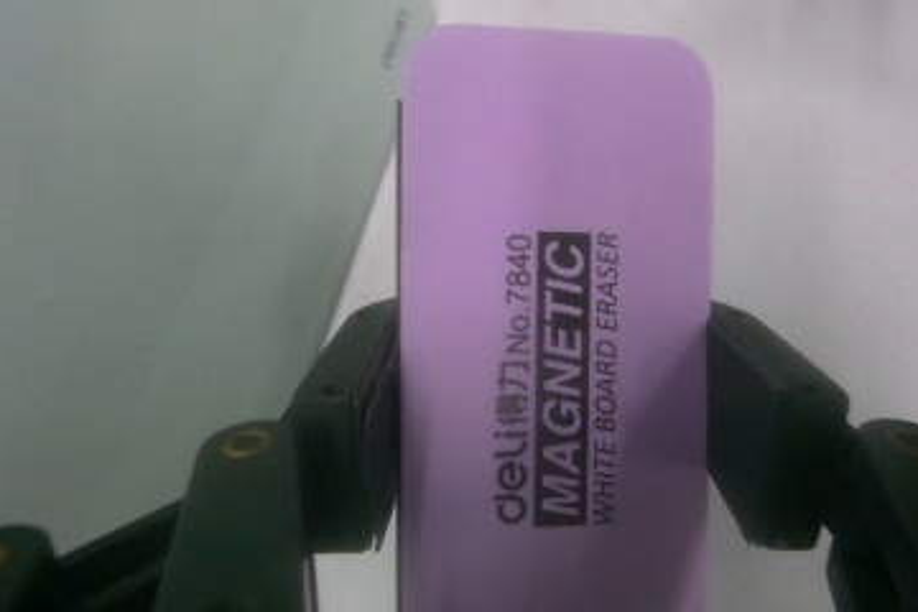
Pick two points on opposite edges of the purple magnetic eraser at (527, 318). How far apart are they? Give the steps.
Physical size ≈ 4.6 cm
Endpoints: (401, 318), (705, 318)
Apparent size = 705 - 401 = 304 px
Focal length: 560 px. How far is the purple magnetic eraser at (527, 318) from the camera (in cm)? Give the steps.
Distance from the camera = focal length · physical size / apparent size = 560 · 4.6 / 304 = 8.5 cm
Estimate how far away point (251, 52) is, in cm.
12.4
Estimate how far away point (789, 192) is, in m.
0.167
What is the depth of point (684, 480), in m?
0.083
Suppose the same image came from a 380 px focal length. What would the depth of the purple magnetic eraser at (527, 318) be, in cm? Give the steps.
Distance from the camera = focal length · physical size / apparent size = 380 · 4.6 / 304 = 5.7 cm
